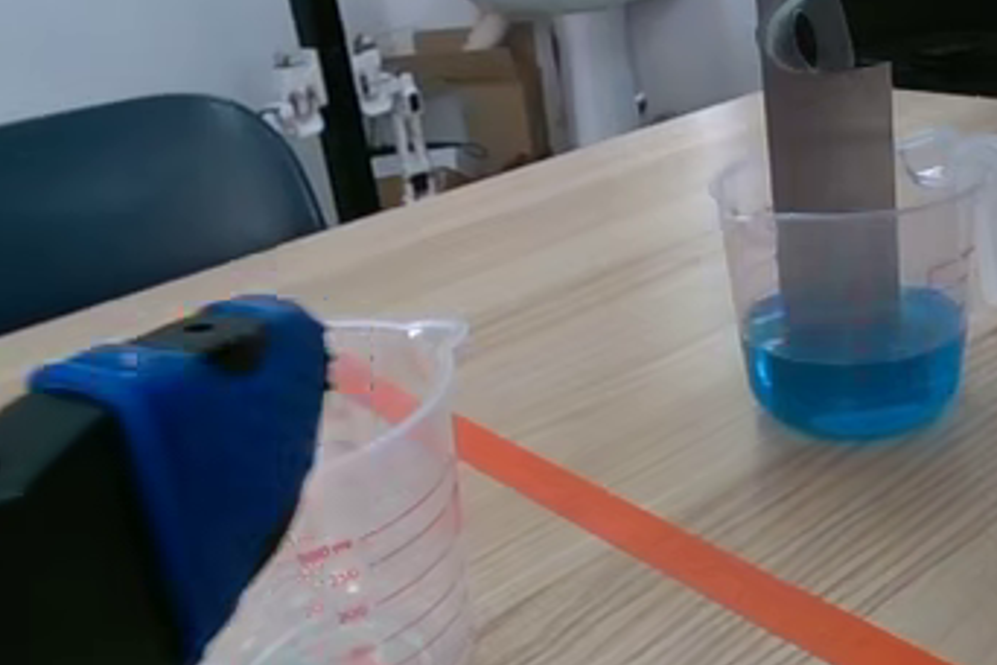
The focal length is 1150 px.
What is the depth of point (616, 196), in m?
0.710
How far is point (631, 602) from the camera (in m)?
0.333
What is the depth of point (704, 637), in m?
0.314
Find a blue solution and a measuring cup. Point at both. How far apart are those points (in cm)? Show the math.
Blue solution: at (873, 377), depth: about 38.8 cm
Measuring cup: at (852, 301), depth: about 37.5 cm
Gap across the image: about 2.7 cm
Depth gap = 38.8 - 37.5 = 1.3 cm
Distance = sqrt(gap across the image^2 + depth gap^2) = sqrt(2.7^2 + 1.3^2) = 3.0 cm
